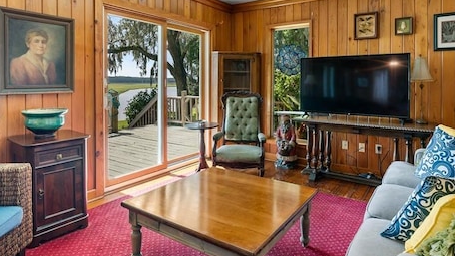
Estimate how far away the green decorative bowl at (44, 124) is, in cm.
268.8
